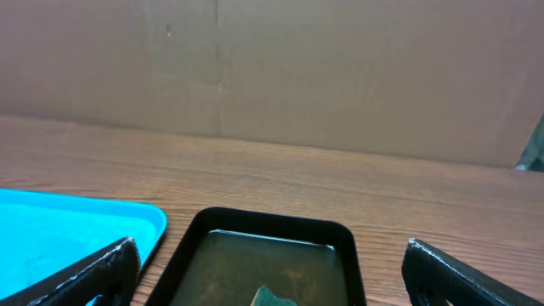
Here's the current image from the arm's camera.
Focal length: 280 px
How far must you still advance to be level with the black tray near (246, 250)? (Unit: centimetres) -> 18.3 cm
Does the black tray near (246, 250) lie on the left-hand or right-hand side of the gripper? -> left
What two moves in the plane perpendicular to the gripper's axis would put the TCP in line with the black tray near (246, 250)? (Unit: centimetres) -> left by 2.9 cm and down by 17.6 cm
